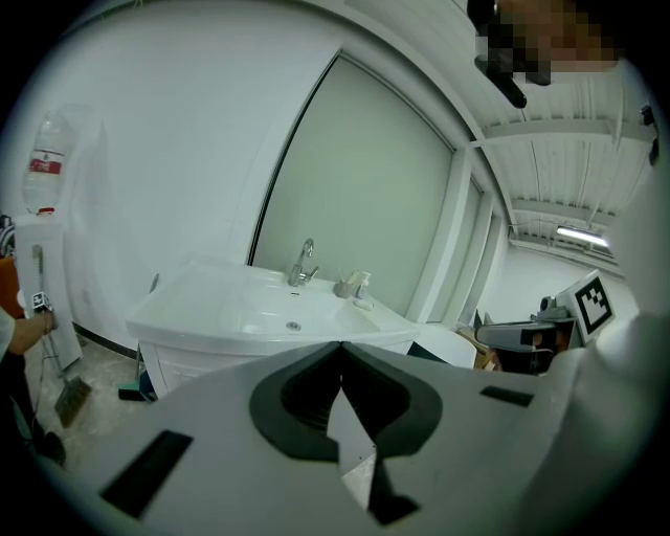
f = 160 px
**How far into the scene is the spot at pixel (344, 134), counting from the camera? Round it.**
around 89 cm

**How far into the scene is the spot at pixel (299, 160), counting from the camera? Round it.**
around 83 cm

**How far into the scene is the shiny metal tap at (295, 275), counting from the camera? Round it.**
around 78 cm

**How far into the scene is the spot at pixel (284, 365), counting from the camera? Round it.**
around 7 cm

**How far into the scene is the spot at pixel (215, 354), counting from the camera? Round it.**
around 30 cm

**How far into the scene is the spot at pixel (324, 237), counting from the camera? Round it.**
around 101 cm

